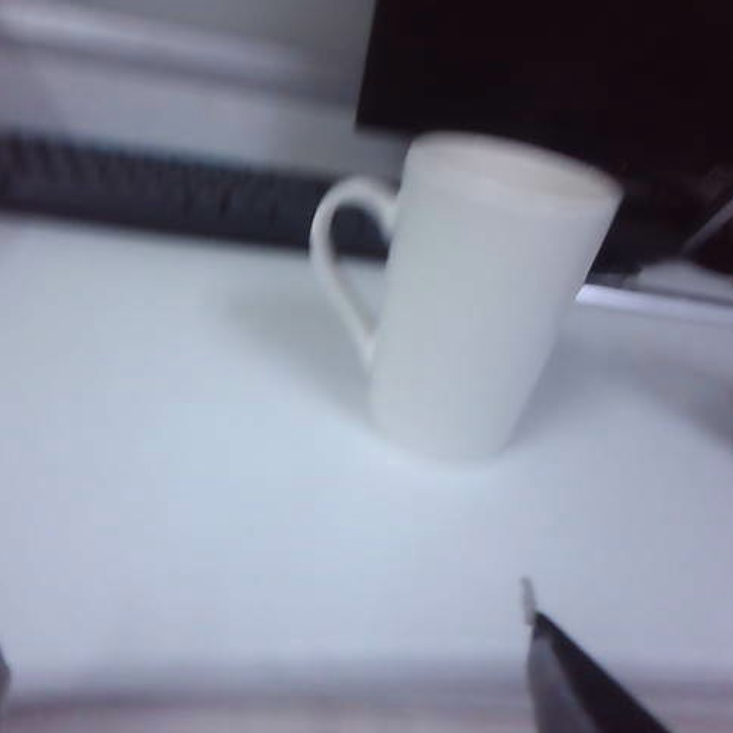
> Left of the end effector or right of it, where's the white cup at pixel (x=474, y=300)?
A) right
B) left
A
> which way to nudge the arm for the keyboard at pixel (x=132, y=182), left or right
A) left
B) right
A
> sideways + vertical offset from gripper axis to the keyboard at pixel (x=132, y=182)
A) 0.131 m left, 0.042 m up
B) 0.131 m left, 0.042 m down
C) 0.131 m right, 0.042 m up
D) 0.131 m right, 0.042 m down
B
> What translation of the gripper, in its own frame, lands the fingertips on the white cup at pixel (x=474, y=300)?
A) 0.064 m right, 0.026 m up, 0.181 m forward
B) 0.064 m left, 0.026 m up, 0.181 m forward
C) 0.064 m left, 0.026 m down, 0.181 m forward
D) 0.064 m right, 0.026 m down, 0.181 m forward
D
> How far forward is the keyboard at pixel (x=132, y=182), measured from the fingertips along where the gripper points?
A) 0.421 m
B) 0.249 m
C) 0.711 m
A
